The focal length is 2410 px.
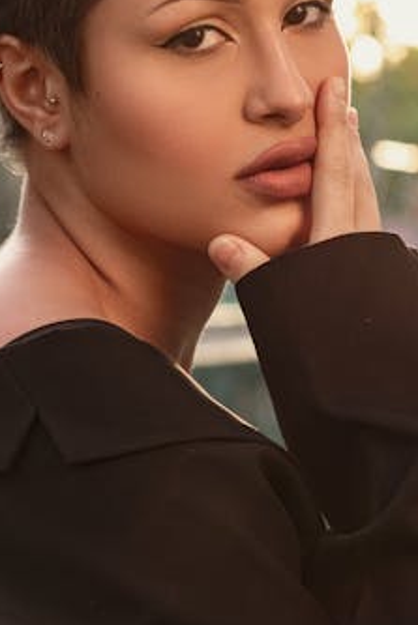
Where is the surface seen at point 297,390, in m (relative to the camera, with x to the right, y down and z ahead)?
(0.07, 0.06, 1.88)

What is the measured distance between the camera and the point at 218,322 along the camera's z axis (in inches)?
412

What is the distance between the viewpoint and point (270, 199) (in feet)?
6.36

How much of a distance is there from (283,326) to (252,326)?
0.14 feet

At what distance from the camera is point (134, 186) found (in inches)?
75.9

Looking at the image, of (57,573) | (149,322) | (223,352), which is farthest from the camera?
(223,352)

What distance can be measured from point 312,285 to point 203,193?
11 centimetres

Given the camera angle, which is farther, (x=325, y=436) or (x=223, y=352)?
(x=223, y=352)

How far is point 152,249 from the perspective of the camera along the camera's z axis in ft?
6.50

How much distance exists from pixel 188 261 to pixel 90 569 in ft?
1.28

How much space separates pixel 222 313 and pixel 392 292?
912 cm

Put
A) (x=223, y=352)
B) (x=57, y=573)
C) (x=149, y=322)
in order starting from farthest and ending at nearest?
(x=223, y=352)
(x=149, y=322)
(x=57, y=573)

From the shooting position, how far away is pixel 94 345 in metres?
1.81

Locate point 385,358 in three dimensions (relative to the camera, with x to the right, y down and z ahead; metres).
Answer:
(0.14, 0.04, 1.87)

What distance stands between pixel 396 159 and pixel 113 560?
48.1 ft

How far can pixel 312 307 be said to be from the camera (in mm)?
1887

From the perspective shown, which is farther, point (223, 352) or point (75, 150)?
point (223, 352)

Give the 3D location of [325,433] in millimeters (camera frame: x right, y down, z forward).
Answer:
(89, 93, 1858)

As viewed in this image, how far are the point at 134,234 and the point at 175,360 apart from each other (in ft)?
0.58

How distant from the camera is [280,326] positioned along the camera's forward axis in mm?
1893

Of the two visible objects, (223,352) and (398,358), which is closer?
(398,358)

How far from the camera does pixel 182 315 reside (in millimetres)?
2061

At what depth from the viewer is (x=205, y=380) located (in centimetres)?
881
